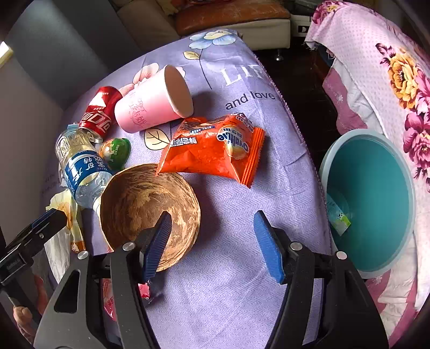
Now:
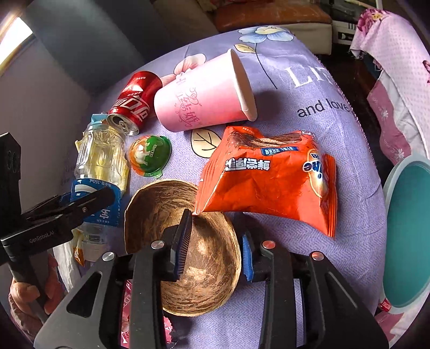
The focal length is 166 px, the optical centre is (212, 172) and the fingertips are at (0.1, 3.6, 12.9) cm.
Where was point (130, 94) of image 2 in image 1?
[96, 109]
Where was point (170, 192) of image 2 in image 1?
[137, 177]
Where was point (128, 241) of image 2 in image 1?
[103, 226]
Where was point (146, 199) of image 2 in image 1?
[117, 186]
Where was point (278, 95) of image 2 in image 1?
[211, 94]
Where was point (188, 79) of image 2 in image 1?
[137, 92]
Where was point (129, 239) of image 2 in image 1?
[104, 224]
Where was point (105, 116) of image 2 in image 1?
[77, 126]
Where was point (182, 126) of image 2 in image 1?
[136, 127]
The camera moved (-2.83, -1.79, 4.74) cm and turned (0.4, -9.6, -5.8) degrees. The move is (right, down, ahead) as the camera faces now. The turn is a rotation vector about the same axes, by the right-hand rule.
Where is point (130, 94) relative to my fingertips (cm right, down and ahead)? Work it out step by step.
In image 1: (96, 109)
Lens distortion: too large to triangulate
Depth ≈ 19.6 cm
Right of the camera ≈ -11.7 cm
Down from the camera ≈ -11.1 cm
Offset = (right, down, depth) - fingertips = (-11.7, -11.1, 19.6) - (0.1, 3.6, 12.9) = (-11.8, -14.7, 6.7) cm
Between the fingers? no
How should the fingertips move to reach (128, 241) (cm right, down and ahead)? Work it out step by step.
In image 1: (103, 226)
Lens distortion: too large to triangulate
Depth ≈ 11.7 cm
Right of the camera ≈ -7.1 cm
Down from the camera ≈ 5.8 cm
Offset = (right, down, depth) - fingertips = (-7.1, 5.8, 11.7) - (0.1, 3.6, 12.9) = (-7.2, 2.2, -1.2) cm
Between the fingers? no
